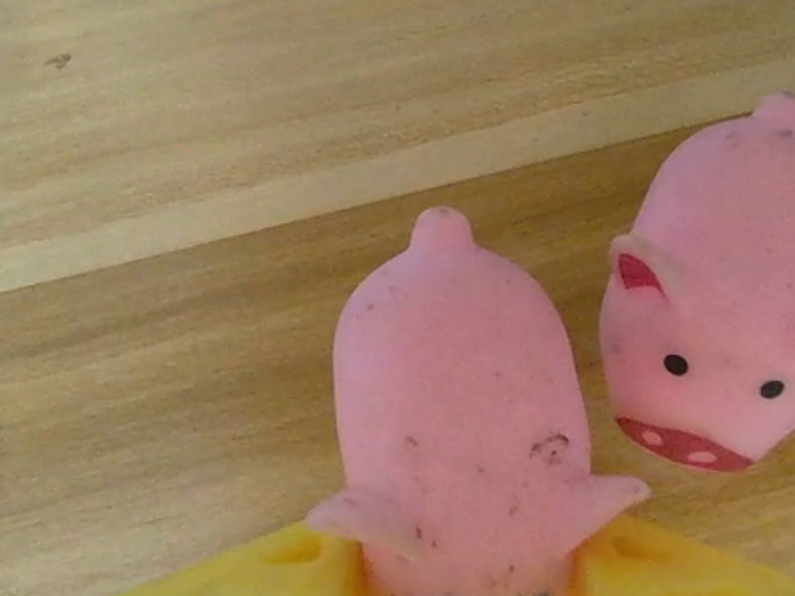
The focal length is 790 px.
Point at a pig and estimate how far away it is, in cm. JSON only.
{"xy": [459, 459], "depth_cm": 7.5}
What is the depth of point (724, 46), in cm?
14.2
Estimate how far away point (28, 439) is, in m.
0.116
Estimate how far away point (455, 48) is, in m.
0.146
